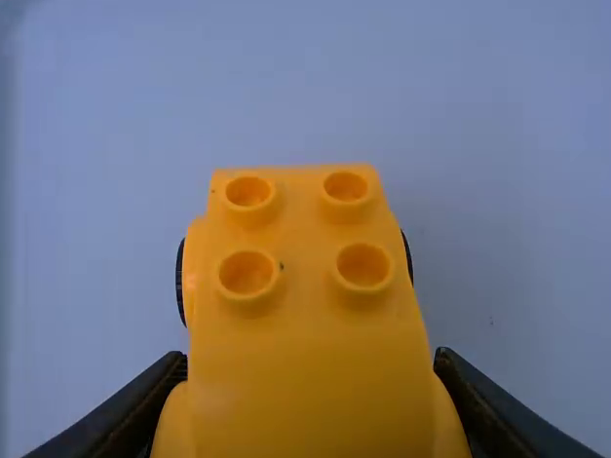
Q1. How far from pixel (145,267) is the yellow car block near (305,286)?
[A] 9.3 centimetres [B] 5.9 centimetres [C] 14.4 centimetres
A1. [A]

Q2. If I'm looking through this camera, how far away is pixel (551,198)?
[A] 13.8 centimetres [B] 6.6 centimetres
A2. [A]

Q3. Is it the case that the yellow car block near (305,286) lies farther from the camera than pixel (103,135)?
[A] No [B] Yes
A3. [A]

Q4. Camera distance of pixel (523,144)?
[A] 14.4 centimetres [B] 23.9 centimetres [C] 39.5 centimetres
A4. [A]

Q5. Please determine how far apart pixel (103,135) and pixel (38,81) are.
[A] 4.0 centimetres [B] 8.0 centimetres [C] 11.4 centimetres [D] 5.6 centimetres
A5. [A]

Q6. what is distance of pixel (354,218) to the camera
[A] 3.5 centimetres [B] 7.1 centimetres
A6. [B]

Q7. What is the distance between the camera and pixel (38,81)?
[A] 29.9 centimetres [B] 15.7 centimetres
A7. [B]

